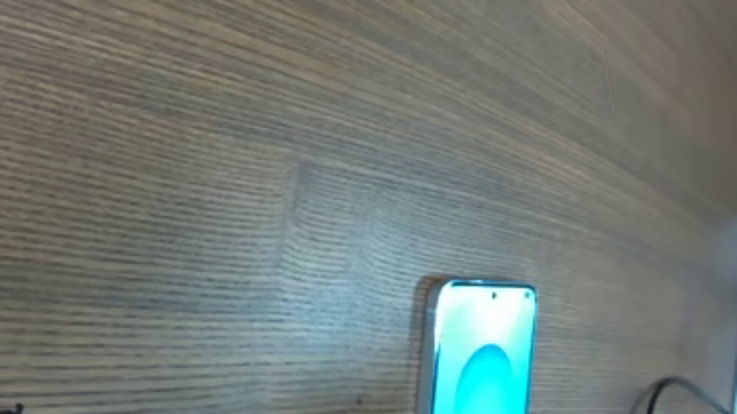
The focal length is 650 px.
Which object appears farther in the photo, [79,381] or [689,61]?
[689,61]

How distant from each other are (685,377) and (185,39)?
43.8 centimetres

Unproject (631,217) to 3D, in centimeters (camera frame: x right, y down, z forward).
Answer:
(15.7, 0.6, 39.2)

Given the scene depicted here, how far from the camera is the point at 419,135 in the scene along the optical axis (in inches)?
9.76

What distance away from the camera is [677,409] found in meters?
0.46

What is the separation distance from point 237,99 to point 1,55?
2.51 inches

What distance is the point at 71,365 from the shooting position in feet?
0.51

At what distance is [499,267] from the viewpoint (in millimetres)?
290

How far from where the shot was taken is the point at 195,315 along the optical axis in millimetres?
180

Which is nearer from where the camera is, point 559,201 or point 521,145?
point 521,145

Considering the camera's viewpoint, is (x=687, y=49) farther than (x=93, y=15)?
Yes

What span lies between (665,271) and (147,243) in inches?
14.56

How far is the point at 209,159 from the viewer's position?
0.18 m

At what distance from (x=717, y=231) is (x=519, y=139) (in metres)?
0.30

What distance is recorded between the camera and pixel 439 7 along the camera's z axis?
0.26m

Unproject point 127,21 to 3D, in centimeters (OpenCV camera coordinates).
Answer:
(-6.2, -4.7, 16.4)

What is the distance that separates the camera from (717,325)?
52.0 centimetres

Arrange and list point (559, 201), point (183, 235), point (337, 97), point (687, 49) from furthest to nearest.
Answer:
point (687, 49) > point (559, 201) > point (337, 97) > point (183, 235)

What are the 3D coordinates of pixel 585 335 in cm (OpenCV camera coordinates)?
(11.7, 6.9, 35.2)

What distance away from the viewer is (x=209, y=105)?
0.597 ft

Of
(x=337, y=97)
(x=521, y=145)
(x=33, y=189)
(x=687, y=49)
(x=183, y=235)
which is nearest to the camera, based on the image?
(x=33, y=189)

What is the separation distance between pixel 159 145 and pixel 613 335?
0.30 m

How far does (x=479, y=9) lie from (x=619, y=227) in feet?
0.57
